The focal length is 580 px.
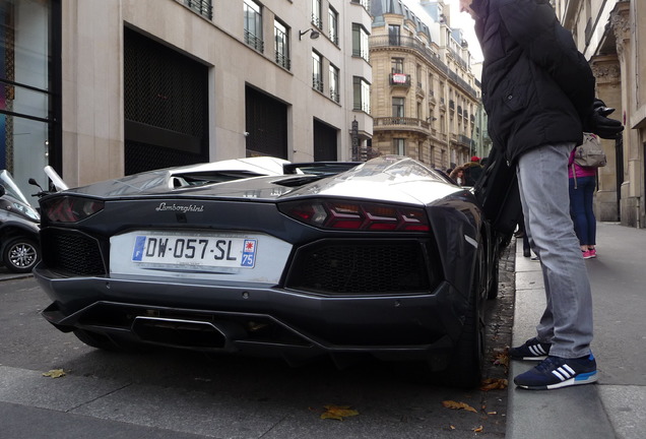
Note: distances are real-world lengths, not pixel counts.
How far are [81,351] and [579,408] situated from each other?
2646 millimetres

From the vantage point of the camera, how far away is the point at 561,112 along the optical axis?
8.27 ft

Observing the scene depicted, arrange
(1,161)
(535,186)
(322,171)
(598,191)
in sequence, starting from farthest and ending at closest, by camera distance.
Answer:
(598,191)
(1,161)
(322,171)
(535,186)

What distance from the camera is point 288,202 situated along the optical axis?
86.5 inches

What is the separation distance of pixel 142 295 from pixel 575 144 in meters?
1.98

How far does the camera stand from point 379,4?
57.1m

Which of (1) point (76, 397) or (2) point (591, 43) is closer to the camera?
(1) point (76, 397)

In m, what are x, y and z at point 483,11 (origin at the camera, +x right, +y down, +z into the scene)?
(0.76, -0.98, 2.73)

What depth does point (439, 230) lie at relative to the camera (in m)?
2.18

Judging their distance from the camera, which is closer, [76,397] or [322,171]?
[76,397]

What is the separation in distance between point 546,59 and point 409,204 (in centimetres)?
94

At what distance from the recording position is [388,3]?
56.9 m

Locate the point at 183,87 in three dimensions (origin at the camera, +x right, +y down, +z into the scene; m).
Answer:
(-4.03, -3.80, 16.62)

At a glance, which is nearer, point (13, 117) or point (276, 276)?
point (276, 276)

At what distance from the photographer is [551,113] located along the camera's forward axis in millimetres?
2514

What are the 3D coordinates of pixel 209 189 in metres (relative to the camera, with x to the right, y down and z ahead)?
(-0.47, -0.13, 2.41)

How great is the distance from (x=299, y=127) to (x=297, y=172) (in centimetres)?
2072

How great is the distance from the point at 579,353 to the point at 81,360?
8.28 ft

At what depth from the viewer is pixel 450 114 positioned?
2645 inches

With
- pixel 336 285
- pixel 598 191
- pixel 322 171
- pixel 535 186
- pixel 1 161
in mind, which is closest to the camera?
pixel 336 285

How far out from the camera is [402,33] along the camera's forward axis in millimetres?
55156

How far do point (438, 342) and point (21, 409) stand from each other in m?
1.75

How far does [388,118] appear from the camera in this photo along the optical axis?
5319cm
